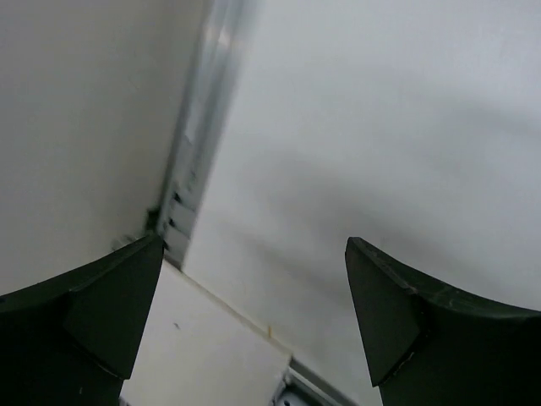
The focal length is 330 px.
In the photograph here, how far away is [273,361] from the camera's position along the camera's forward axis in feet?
0.954

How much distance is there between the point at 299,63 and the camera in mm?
235

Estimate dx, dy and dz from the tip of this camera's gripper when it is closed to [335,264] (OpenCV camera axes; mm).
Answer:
(59, 27, 101)

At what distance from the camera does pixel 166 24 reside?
0.931 feet

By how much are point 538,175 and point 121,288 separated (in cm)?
21.5

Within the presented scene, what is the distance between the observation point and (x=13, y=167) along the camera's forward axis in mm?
241

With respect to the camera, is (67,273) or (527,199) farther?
(527,199)

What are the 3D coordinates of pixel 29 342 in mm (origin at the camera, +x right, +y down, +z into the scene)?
(-49, 29, 69)

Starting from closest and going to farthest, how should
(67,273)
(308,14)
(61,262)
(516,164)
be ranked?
(67,273) < (516,164) < (308,14) < (61,262)

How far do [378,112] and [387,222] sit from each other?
73 millimetres

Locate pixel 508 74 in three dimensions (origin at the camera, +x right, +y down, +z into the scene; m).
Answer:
(0.133, -0.071, 0.178)

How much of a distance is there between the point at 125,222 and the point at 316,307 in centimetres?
23.0

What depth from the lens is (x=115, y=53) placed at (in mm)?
262

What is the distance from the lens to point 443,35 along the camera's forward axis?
0.190 metres

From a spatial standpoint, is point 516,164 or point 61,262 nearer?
point 516,164

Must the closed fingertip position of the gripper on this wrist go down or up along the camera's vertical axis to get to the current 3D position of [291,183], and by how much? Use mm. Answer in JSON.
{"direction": "up", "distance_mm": 34}

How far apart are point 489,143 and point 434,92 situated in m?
0.043

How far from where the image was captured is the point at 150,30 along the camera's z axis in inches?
10.87

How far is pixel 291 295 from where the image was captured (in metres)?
0.276

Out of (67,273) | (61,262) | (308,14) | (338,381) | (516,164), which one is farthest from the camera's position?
(61,262)

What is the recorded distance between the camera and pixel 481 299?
0.256 feet

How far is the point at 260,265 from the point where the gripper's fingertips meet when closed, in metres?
0.140

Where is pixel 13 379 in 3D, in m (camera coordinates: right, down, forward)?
(-0.051, 0.035, 0.067)

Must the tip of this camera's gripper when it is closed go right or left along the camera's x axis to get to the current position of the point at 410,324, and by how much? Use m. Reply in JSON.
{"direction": "right", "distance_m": 0.041}

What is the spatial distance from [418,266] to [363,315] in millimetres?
121

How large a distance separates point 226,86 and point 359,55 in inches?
4.58

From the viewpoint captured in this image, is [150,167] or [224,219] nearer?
[224,219]
